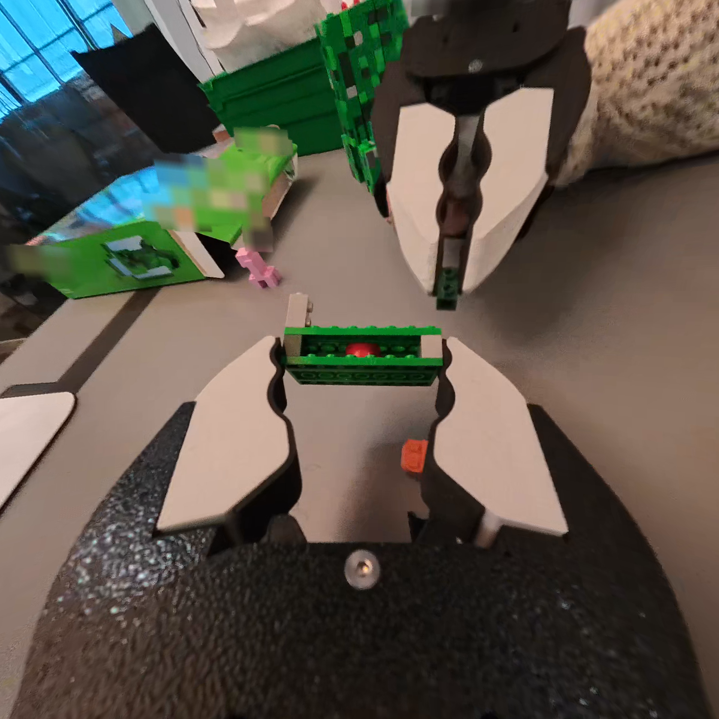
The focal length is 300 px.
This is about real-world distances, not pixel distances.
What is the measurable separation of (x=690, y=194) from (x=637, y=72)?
92 millimetres

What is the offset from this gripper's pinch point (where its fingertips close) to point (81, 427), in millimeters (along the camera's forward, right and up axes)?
(112, -237, -67)

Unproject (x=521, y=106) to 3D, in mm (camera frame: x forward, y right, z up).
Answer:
(128, 69, 108)

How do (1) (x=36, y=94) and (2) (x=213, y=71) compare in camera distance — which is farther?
(1) (x=36, y=94)

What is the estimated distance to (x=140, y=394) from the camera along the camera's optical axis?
260 mm

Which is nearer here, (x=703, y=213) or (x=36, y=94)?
(x=703, y=213)

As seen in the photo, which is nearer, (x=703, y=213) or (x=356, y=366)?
(x=356, y=366)

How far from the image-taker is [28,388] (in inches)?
12.63

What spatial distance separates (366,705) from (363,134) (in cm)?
40.6

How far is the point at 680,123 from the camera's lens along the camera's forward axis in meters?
0.194

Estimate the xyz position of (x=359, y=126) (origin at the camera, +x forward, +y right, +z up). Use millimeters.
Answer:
(319, 0, 247)

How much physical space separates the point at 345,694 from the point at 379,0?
41.8 centimetres

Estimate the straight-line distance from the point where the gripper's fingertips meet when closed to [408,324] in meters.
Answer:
0.083

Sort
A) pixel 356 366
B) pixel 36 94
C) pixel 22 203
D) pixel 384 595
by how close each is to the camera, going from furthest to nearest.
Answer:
pixel 36 94 → pixel 22 203 → pixel 356 366 → pixel 384 595

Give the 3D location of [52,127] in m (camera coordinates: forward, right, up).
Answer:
(2.753, -2.804, 2.117)

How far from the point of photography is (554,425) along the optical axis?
0.269 feet

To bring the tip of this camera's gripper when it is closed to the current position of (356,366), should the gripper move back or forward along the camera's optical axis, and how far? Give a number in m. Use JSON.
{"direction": "back", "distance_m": 0.021}

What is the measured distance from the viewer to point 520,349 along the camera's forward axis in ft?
0.587

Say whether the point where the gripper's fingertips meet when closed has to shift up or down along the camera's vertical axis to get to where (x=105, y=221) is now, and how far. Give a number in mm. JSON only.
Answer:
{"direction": "up", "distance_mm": 148}

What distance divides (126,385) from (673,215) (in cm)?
44.7

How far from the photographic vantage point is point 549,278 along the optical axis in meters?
0.205

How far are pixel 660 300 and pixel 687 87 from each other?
0.431 feet

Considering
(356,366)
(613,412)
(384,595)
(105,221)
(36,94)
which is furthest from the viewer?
(36,94)

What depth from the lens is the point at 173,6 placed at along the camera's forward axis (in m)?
2.797

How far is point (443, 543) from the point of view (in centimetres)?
5.6

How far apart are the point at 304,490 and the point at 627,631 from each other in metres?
0.142

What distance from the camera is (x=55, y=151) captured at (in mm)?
2728
